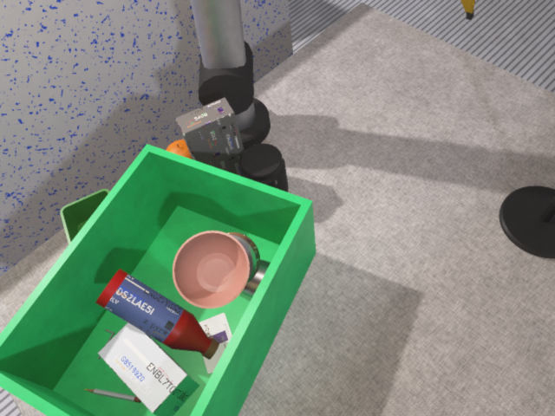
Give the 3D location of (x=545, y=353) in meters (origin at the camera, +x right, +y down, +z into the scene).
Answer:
(0.401, 0.218, 0.692)

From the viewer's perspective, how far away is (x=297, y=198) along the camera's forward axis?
680mm

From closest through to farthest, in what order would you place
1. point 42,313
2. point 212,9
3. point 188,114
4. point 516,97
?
point 42,313, point 212,9, point 188,114, point 516,97

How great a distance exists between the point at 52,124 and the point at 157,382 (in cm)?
71.7

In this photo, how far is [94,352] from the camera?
0.761 metres

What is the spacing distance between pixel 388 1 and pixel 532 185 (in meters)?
1.842

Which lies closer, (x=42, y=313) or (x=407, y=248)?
(x=42, y=313)

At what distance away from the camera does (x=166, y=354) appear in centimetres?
67.2

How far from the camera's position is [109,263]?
762 mm

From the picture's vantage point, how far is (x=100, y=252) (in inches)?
28.74

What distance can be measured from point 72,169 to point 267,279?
0.807m

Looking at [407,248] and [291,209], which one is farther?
[407,248]

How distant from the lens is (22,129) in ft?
3.407

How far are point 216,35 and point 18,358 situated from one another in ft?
1.852

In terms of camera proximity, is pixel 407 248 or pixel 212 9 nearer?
pixel 212 9

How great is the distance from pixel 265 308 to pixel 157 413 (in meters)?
0.213

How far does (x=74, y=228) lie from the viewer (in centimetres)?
87.2

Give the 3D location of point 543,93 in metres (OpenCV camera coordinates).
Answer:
(0.553, -0.239, 0.960)

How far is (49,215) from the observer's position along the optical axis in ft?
4.054

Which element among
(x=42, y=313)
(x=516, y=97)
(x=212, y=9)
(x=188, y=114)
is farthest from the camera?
(x=516, y=97)

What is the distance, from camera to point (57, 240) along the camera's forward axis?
0.889m

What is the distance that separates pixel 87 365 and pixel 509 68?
6.701 feet

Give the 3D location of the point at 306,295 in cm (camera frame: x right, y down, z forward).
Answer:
(4.9, 14.8, 77.8)
